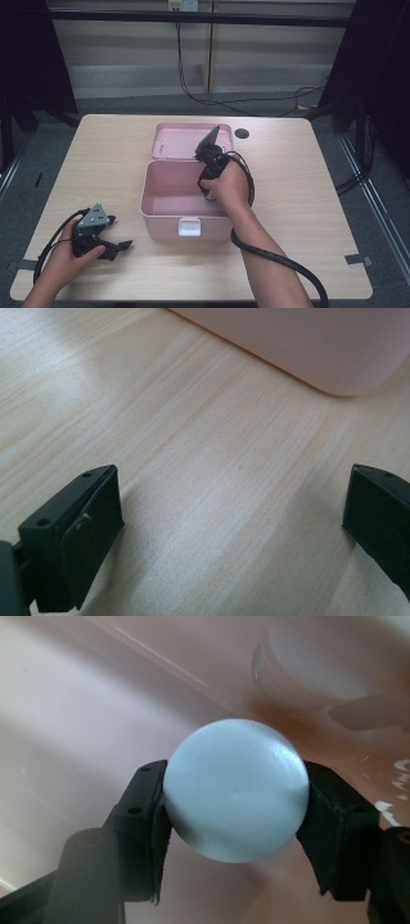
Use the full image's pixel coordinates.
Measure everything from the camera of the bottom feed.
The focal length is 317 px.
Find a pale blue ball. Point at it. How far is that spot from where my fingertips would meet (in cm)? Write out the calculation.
Where the fingertips would meet: pixel (228, 785), depth ≈ 11.2 cm
Pale blue ball: pixel (234, 799), depth ≈ 8.5 cm
Ahead = object depth - fingertip depth = 8.5 - 11.2 = -2.7 cm
Right of the fingertips ≈ 0.0 cm
Down from the fingertips ≈ 0.2 cm
Straight-line distance = sqrt(ahead^2 + right^2 + down^2) = sqrt((-2.7)^2 + 0.0^2 + 0.2^2) = 2.7 cm
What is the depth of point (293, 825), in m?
0.09
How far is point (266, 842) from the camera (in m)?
0.09
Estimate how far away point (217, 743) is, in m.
0.09
